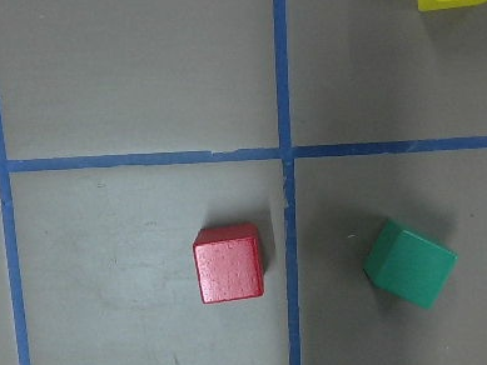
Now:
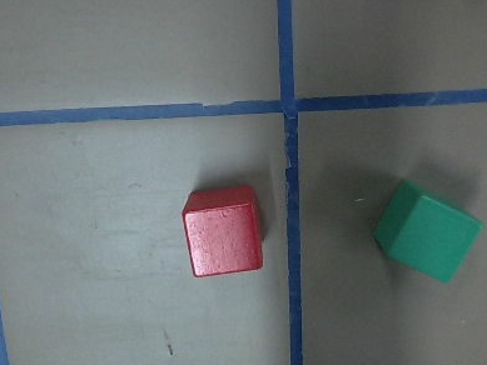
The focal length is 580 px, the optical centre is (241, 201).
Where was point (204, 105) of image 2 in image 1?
[212, 152]
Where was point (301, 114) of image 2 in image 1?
[296, 160]
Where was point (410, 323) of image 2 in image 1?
[399, 349]
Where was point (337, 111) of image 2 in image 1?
[328, 158]
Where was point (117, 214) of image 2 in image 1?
[134, 249]
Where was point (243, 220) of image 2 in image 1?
[246, 252]
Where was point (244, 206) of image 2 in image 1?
[247, 240]
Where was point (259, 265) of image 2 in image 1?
[261, 293]
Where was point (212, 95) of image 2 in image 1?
[219, 144]
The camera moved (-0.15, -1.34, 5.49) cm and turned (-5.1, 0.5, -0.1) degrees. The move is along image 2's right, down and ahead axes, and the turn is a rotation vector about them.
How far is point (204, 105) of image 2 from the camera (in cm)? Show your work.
Match in image 1: (212, 152)
Lens distortion: small
With the camera's turn undone = (212, 152) rotated by (5.1, -0.5, 0.1) degrees = (207, 99)
Parallax in y = 99 - 105 = -6 px, too small to triangulate
Estimated depth ≈ 41.9 cm
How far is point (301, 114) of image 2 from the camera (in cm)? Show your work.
Match in image 1: (296, 160)
Lens distortion: small
With the camera's turn undone = (296, 160) rotated by (5.1, -0.5, 0.1) degrees = (292, 108)
Parallax in x = 292 - 301 = -9 px, too small to triangulate
Estimated depth ≈ 42.1 cm
